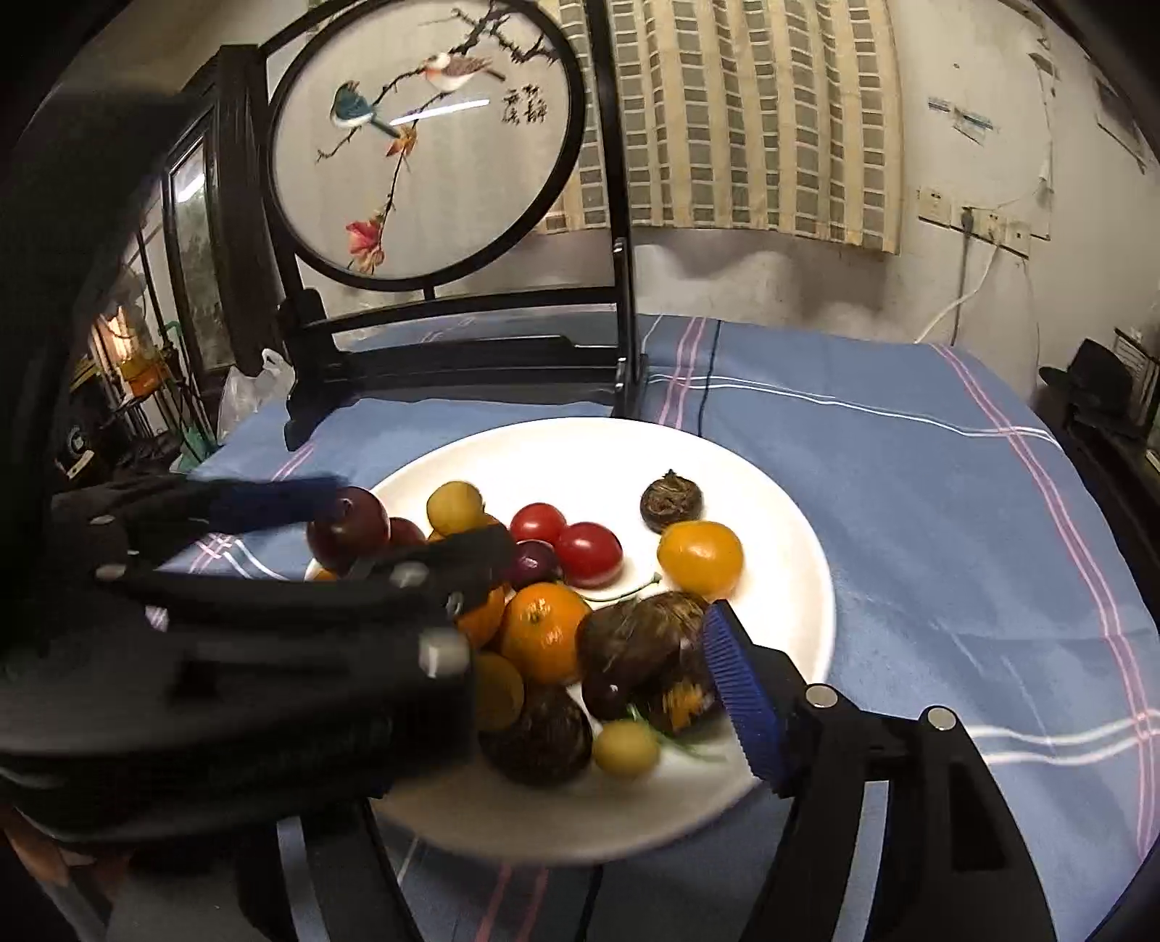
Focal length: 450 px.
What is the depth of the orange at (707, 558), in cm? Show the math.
Physical size ≈ 3.9 cm
Opposite edges: (660, 540), (740, 572)
Size in the image = √((740 − 660)² + (572 − 540)²) = 86 px
Distance from the camera = focal length × physical size / size in the image = 450 × 3.9 / 86 = 20.4 cm
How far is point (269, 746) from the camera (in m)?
0.040
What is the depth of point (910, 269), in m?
0.697
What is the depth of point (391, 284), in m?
0.336
